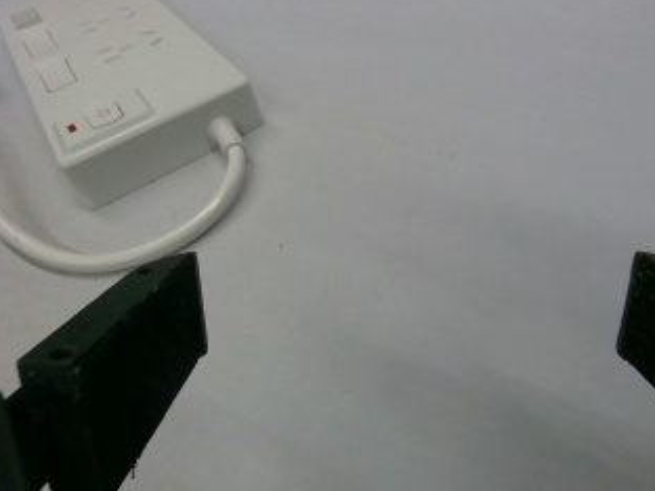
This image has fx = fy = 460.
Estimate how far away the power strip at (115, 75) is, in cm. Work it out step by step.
True span ≈ 8.3 cm
Opposite edges: (36, 109), (203, 40)
Span in the image = √((203 − 36)² + (109 − 40)²) = 181 px
Depth = focal length × true span / span in the image = 460 × 8.3 / 181 = 21.1 cm
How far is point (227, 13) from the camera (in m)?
0.306
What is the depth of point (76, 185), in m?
0.186
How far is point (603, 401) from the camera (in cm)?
12.6
